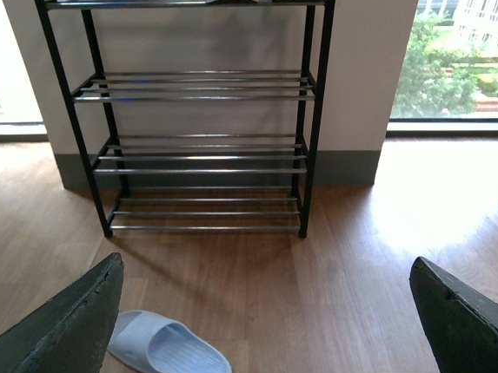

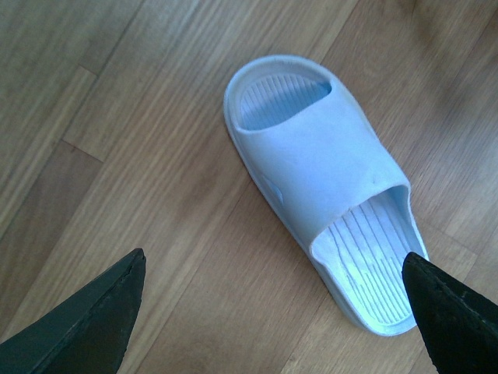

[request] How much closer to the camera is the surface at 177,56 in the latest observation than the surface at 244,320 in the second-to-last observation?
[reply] 0.440 meters.
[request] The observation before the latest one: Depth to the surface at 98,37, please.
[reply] 0.803 meters.
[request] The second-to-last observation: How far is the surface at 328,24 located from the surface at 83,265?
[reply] 0.723 meters.
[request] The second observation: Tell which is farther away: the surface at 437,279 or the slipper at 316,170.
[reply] The slipper at 316,170.
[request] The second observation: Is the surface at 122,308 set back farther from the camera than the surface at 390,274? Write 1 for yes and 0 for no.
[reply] 0
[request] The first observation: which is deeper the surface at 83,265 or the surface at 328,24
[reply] The surface at 83,265.
